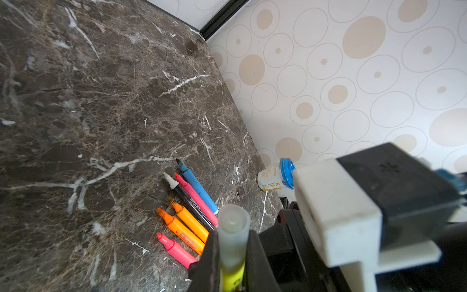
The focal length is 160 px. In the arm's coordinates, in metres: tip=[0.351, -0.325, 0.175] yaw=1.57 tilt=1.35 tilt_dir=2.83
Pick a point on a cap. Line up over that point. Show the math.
Cap: pixel (233, 222)
Spot straight below the gripper: (106, 265)
Offset right in the picture: about -0.022 m (as if seen from straight overhead; perspective puts the point's pixel right of the landing spot)
Offset up in the picture: about -0.001 m
Picture right, in the arm's axes = (cos(yaw), sin(yaw)) = (cos(1.57), sin(1.57)) = (0.001, 1.000)
Picture up, in the arm's axes = (-sin(yaw), cos(yaw)) = (-1.000, 0.001)
Move = offset right * picture right + offset up * picture up = -0.022 * (0.001, 1.000) + (-0.001) * (-1.000, 0.001) = (0.001, -0.022) m
New position = tip + move = (0.351, -0.325) + (0.001, -0.022) = (0.352, -0.347) m
Length of the move = sqrt(0.001^2 + (-0.022)^2) = 0.022 m
Lined up before the move (within 0.02 m)? 0.022 >= 0.02, so no
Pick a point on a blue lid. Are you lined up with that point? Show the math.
Blue lid: pixel (287, 173)
Spot straight below the gripper: (106, 265)
Offset right in the picture: about 0.346 m
Offset up in the picture: about 0.233 m
Picture right, in the arm's axes = (cos(yaw), sin(yaw)) = (cos(1.57), sin(1.57)) = (0.001, 1.000)
Picture up, in the arm's axes = (-sin(yaw), cos(yaw)) = (-1.000, 0.001)
Move = offset right * picture right + offset up * picture up = 0.346 * (0.001, 1.000) + 0.233 * (-1.000, 0.001) = (-0.233, 0.346) m
New position = tip + move = (0.351, -0.325) + (-0.233, 0.346) = (0.118, 0.021) m
Length of the move = sqrt((-0.233)^2 + 0.346^2) = 0.417 m
Lined up (within 0.02 m)? 0.417 >= 0.02, so no
